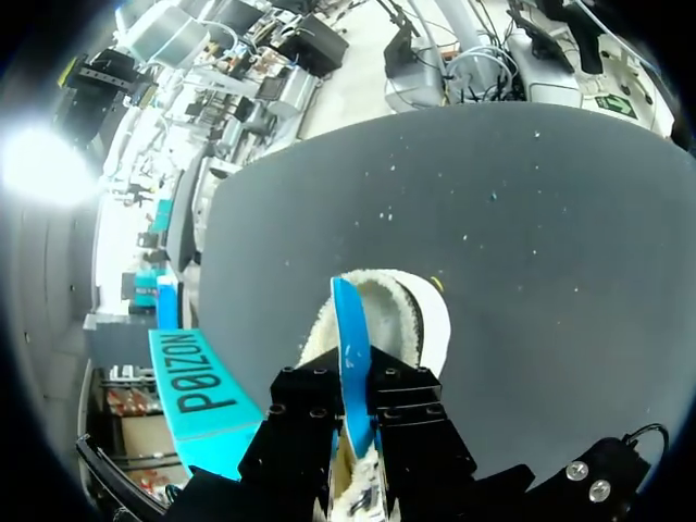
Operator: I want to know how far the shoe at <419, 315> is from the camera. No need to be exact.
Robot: 11 cm from the camera.
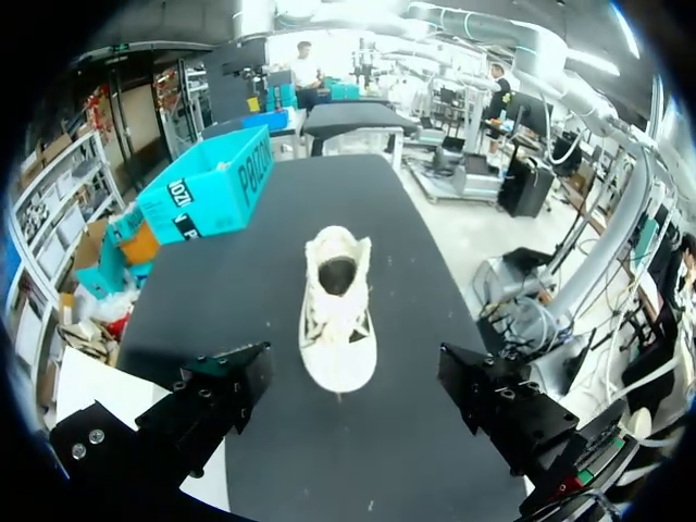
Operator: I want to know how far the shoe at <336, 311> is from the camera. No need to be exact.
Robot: 25 cm from the camera.
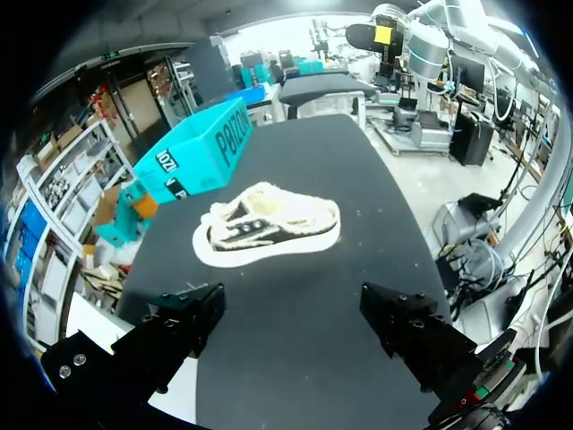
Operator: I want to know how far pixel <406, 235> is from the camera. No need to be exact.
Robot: 28 cm from the camera.
